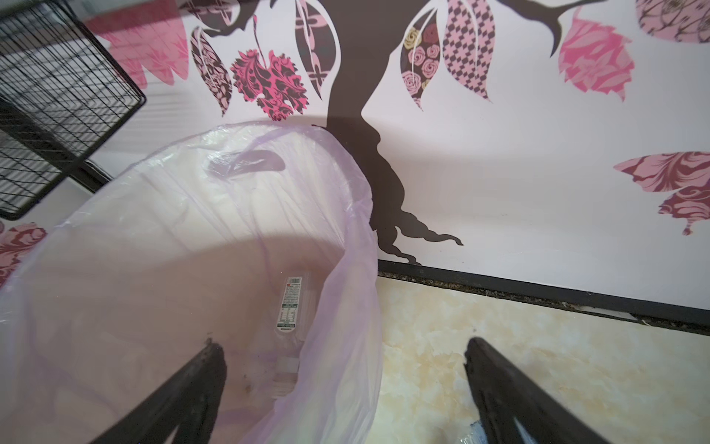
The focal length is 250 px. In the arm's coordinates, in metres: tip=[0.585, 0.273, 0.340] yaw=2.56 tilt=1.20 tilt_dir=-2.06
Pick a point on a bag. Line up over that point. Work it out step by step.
Bag: at (176, 264)
Where the gripper would land: (392, 417)
Gap right in the image ~ -0.216 m
Gap up in the image ~ 0.121 m
Image right, in the arm's axes = (cos(yaw), sin(yaw)) = (cos(2.56), sin(2.56)) = (-0.836, 0.549)
Image up, in the arm's axes = (-sin(yaw), cos(yaw)) = (-0.549, -0.836)
Move = gap right * image right + gap up * image up = -0.216 * (-0.836, 0.549) + 0.121 * (-0.549, -0.836) = (0.114, -0.220) m
Goal = tip + move = (0.585, 0.273) + (0.114, -0.220) = (0.699, 0.053) m
Distance to move = sqrt(0.114**2 + (-0.220)**2) = 0.248 m
Already lined up (within 0.02 m)? 0.248 >= 0.02, so no
